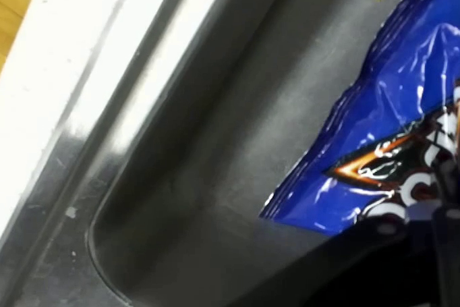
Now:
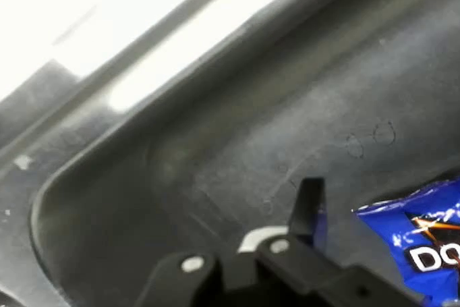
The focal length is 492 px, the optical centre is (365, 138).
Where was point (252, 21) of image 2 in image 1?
[185, 57]
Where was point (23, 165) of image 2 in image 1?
[72, 214]
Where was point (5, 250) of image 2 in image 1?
[82, 282]
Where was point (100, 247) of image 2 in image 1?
[151, 265]
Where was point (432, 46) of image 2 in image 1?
[358, 30]
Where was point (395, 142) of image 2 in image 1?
hidden
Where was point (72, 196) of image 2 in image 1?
[116, 229]
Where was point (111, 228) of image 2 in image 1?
[155, 249]
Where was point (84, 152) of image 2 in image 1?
[109, 190]
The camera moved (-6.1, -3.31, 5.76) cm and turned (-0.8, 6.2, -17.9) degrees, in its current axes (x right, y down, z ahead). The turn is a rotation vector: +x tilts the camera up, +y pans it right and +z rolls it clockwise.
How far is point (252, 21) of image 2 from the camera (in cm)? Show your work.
In image 1: (185, 57)
Lens distortion: small
Without the rotation = (185, 57) rotated by (0.8, -6.2, 17.9) degrees = (159, -16)
Parallax in x = 159 - 252 = -93 px
Pixels from centre = 159 - 365 = -206 px
Depth = (focal length · move right - pixels from centre · move ahead) / parallax = (492 · (-6.1) - (-206) · 5.76) / (-93) = (-3001.2 - (-1186.56)) / (-93) = -1814.64 / (-93) = 19.5 cm
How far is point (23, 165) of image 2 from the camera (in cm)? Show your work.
In image 1: (72, 214)
Lens distortion: small
Without the rotation = (72, 214) rotated by (0.8, -6.2, 17.9) degrees = (-14, 103)
Parallax in y = 103 - 165 = -62 px
Pixels from centre = 103 - 138 = -35 px
Depth = (focal length · move down - pixels from centre · move ahead) / parallax = (492 · (-3.31) - (-35) · 5.76) / (-62) = (-1628.52 - (-201.6)) / (-62) = -1426.92 / (-62) = 23.0 cm
